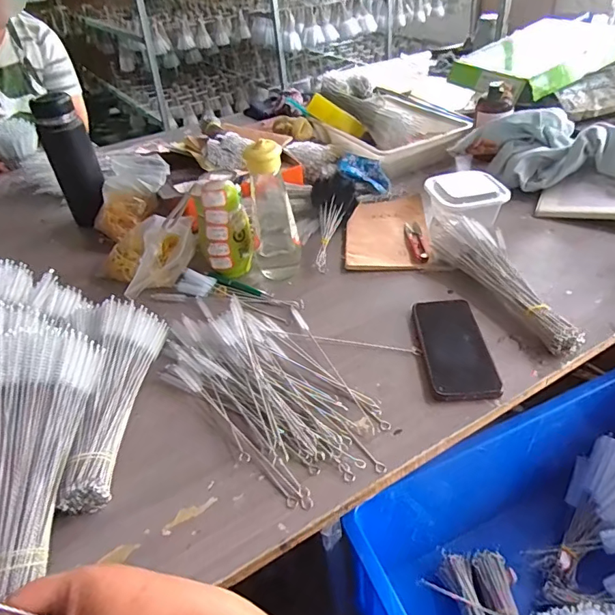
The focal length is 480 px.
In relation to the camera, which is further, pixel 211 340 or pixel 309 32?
pixel 309 32

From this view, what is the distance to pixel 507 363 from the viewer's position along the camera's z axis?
1.850 feet

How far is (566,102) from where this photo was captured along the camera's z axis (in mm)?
1026

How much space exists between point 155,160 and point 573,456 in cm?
88.1

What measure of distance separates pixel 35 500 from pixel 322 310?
0.391m

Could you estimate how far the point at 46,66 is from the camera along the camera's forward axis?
4.280 feet

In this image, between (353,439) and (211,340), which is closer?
(353,439)

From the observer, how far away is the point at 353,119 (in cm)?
107.5

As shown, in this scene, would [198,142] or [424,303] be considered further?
[198,142]

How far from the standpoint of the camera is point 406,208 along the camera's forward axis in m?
0.852

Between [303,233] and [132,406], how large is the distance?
41.0cm

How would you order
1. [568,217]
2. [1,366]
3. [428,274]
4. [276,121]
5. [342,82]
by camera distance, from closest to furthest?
1. [1,366]
2. [428,274]
3. [568,217]
4. [276,121]
5. [342,82]

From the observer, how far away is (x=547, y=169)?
2.780 feet

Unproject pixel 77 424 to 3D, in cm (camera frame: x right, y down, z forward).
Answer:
(-22.6, 11.4, 48.0)

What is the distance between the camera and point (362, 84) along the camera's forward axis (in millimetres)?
1409

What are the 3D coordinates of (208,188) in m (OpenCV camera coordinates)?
(-0.137, -0.166, 0.665)

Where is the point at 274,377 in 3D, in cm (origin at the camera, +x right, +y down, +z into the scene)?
(-3.8, 8.2, 57.1)

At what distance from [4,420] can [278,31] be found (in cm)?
251.5

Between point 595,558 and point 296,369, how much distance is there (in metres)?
0.531

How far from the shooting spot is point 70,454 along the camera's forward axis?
46.4 cm

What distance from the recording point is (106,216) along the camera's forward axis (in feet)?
2.822

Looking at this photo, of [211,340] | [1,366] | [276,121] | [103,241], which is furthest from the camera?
[276,121]

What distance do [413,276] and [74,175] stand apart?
65.5cm
